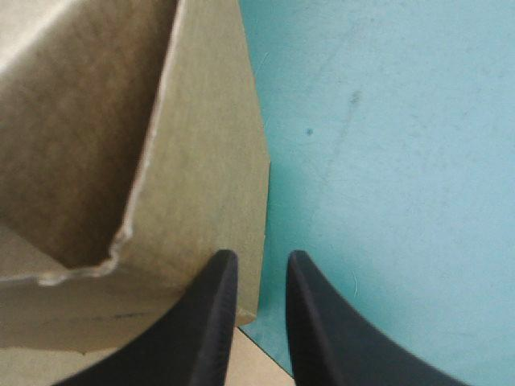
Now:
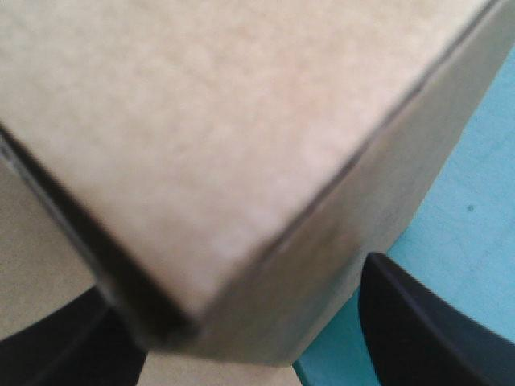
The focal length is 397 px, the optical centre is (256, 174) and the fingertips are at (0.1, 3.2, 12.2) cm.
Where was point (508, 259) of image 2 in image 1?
[347, 160]
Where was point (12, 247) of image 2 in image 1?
out of view
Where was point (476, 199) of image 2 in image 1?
[312, 123]
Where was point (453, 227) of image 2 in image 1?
[302, 150]
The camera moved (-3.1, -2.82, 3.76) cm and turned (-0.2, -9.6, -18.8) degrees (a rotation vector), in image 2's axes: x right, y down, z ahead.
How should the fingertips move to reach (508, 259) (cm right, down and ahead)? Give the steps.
In image 1: (347, 160)
Lens distortion: small
Corrected for the turn = (347, 160) rotated by (0.2, 9.6, 18.8) degrees = (419, 201)
Shift in x = 419 - 508 = -89 px
Pixels from centre = 419 - 256 = 163 px
Depth = (focal length * move right - pixels from centre * move ahead) / shift = (397 * (-3.1) - 163 * 3.76) / (-89) = (-1230.7 - 612.88) / (-89) = -1843.58 / (-89) = 20.7 cm
Right of the camera = (x - centre x) * depth / focal length = (508 - 256) * 20.7 / 397 = 13.1 cm
Down from the camera = (y - centre y) * depth / focal length = (259 - 174) * 20.7 / 397 = 4.4 cm
From the fingertips = (right, down, depth) - fingertips = (13.1, 4.4, 20.7) - (0.1, 3.2, 12.2) = (13.0, 1.2, 8.5) cm
Would the fingertips close on that exact spot? no
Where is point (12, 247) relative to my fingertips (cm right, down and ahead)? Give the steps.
In image 1: out of view, so can't triangulate
Depth ~ 29.2 cm
Right of the camera ~ -17.8 cm
Down from the camera ~ 5.3 cm
From the fingertips = (right, down, depth) - fingertips = (-17.8, 5.3, 29.2) - (0.1, 3.2, 12.2) = (-17.9, 2.1, 17.0) cm
Would the fingertips close on that exact spot? no
